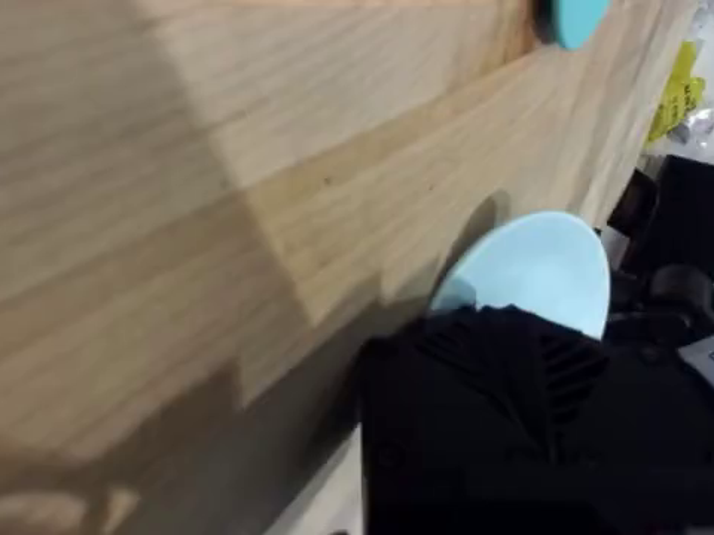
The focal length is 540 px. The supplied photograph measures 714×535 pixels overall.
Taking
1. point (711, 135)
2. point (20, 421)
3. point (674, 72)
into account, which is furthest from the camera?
point (711, 135)

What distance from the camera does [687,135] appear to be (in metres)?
2.17

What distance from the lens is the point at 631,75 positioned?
18.51 inches

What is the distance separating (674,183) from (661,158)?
5.15 inches

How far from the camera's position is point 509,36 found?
166 millimetres

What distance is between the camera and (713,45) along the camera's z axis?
80.42 inches

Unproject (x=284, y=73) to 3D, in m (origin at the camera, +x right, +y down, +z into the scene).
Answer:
(-0.011, -0.030, 0.084)

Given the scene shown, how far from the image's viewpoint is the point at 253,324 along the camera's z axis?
0.335ft

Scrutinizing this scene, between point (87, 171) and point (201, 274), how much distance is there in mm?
27

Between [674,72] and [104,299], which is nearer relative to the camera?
[104,299]

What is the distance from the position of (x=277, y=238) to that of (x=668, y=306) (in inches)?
22.77

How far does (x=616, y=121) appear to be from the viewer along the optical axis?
497 millimetres

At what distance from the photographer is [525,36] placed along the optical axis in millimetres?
180

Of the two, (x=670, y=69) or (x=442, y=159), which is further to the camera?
(x=670, y=69)

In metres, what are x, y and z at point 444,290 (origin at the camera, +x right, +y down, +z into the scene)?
(0.031, 0.008, 0.196)

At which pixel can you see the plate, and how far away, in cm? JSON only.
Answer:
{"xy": [546, 260], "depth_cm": 21.1}

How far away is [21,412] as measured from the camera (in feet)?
0.21
